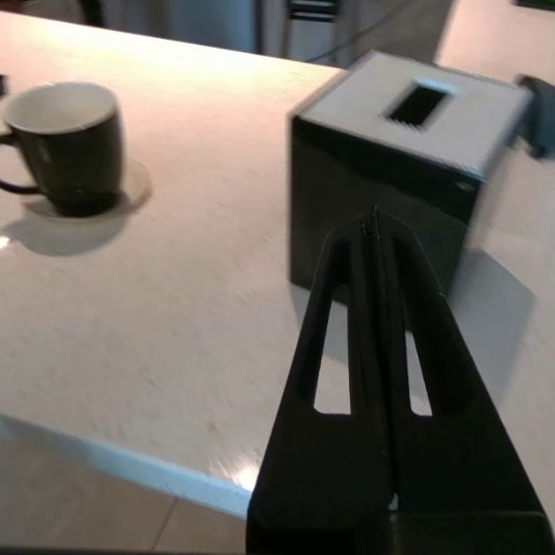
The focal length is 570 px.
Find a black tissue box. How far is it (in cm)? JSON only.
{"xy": [407, 147], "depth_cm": 33.3}
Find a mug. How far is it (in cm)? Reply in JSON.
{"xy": [64, 147], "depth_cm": 44.5}
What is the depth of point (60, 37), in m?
0.781
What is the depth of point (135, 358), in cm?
39.7
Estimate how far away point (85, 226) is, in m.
0.500
